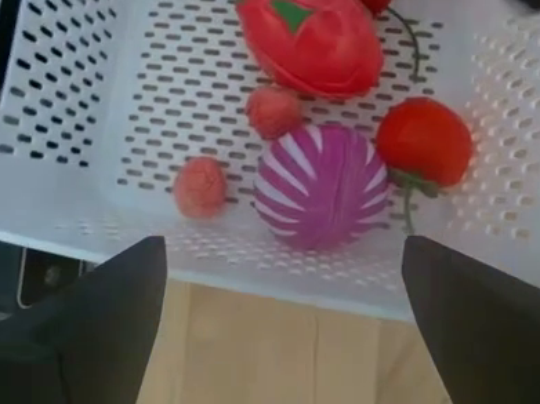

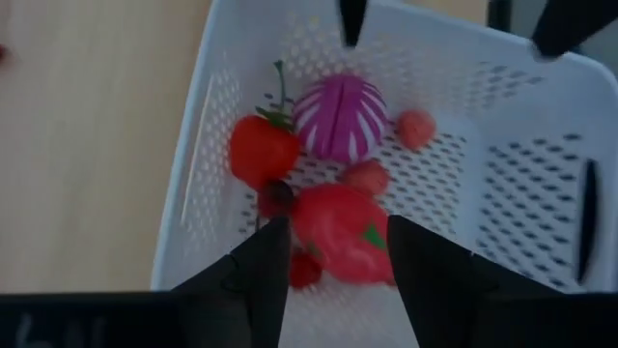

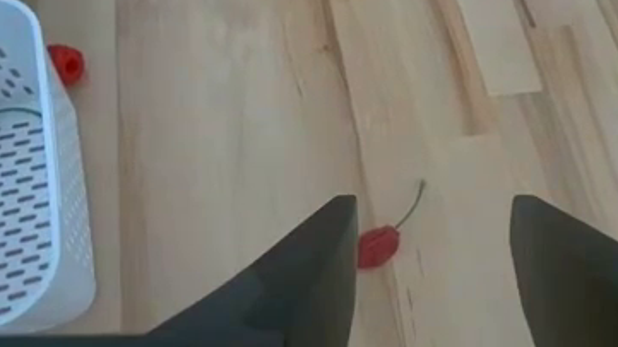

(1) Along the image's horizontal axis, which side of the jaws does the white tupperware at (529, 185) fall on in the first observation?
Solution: right
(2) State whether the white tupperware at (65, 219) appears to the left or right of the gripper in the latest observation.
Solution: left
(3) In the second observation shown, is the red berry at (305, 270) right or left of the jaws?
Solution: left
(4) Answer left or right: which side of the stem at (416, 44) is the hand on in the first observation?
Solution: left
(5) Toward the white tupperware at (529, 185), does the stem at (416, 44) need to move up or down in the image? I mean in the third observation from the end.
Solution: down
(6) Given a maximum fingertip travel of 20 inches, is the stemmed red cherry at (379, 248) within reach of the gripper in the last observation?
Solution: yes
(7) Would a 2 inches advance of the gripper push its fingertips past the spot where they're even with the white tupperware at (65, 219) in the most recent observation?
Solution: no
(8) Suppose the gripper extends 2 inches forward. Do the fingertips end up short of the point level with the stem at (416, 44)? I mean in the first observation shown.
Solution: yes
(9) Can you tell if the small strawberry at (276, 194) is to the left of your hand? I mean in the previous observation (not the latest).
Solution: yes
